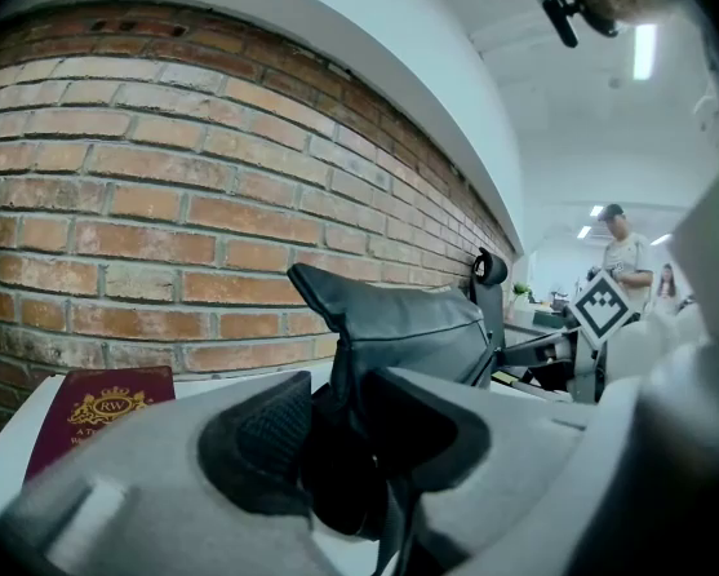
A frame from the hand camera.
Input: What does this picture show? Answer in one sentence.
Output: A gripper's jaws are around a dark, leather-like item beside a brick wall, with people in a bright room in the background.
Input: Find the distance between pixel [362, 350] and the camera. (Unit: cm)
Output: 10.6 cm
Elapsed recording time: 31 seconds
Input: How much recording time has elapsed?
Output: The elapsed recording time is 31 seconds.
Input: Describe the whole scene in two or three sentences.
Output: A wide-angle view looks past a grey gripper with black pads at a dark, leathery item in front of a brick wall. A maroon item with a gold crest lies on a white surface at the left. At the right, a black-and-white square marker is visible, and people are in a bright room with ceiling lights.
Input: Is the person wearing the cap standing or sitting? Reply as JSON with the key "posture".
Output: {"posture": "standing"}
